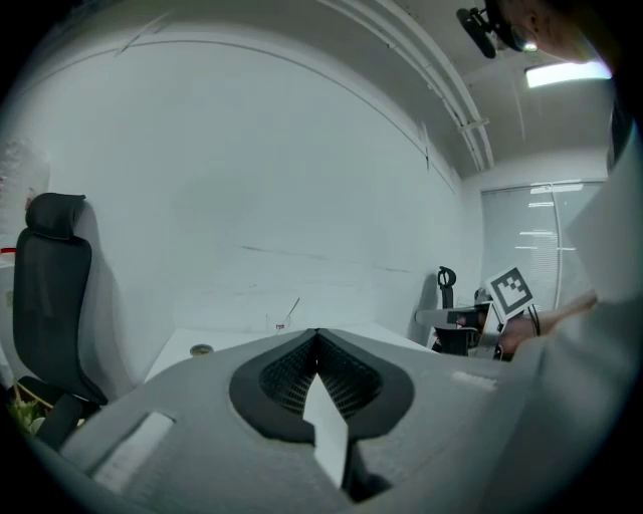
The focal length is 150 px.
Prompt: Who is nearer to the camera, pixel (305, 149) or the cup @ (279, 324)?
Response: cup @ (279, 324)

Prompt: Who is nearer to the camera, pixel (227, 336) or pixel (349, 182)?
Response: pixel (227, 336)

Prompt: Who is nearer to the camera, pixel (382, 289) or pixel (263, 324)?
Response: pixel (263, 324)

